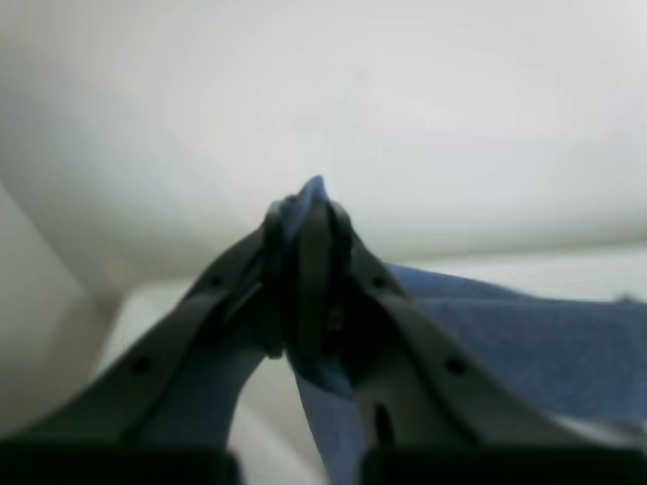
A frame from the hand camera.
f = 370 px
Relative to the camera, is the spot at (305,168) farther off than the spot at (60,307)? (yes/no)
no
From the spot at (531,215), how far is the spot at (184,264)? (Unit: cm) Number only.
61.4
From the camera, how far is the spot at (531,215)? (Unit: cm) Number only.
63.3
